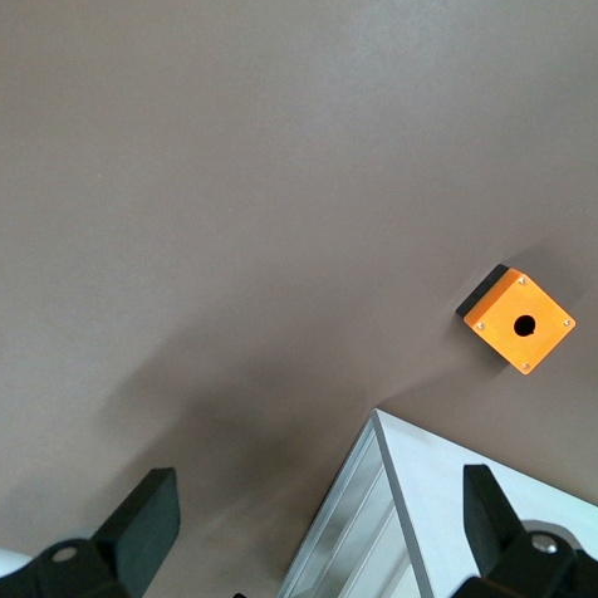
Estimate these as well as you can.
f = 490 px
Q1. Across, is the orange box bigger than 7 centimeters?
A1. Yes.

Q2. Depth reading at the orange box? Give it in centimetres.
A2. Approximately 46.3 centimeters.

